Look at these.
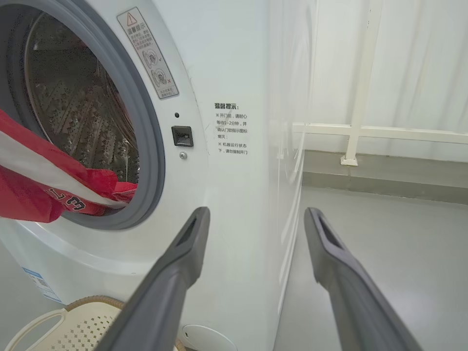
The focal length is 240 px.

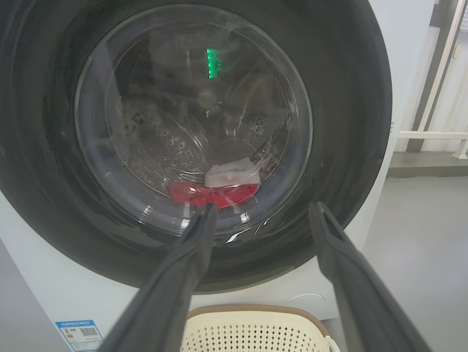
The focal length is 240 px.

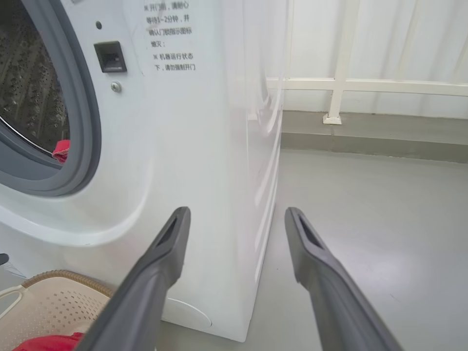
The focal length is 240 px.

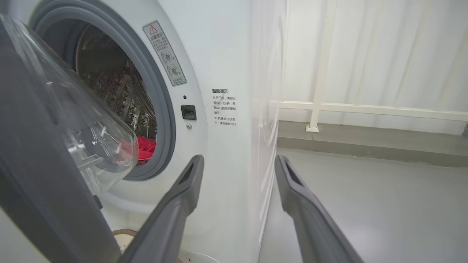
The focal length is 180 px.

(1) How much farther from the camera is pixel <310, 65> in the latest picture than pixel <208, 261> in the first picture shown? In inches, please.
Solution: 25 inches.
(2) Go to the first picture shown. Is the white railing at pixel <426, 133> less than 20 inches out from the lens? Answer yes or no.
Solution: No.
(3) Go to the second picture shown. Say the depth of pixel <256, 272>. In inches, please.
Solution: 15 inches.
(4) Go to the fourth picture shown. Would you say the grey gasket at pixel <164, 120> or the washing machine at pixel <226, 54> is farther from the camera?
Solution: The grey gasket.
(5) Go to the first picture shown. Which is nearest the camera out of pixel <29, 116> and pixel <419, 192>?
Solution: Pixel <29, 116>.
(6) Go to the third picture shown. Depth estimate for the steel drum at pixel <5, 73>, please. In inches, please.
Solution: 16 inches.
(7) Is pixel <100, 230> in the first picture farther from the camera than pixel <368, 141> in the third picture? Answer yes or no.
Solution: No.
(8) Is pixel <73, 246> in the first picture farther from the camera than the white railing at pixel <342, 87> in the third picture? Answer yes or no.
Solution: No.
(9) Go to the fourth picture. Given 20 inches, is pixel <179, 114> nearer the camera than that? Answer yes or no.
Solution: Yes.
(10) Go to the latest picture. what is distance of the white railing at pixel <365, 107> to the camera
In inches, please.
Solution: 36 inches.
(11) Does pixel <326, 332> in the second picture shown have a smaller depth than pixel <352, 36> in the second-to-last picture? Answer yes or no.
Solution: Yes.
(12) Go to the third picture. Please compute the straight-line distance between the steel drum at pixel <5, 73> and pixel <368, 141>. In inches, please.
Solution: 40 inches.
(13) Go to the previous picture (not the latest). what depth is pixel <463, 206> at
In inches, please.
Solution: 26 inches.
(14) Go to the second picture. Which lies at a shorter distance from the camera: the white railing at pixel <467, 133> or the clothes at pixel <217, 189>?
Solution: The clothes.
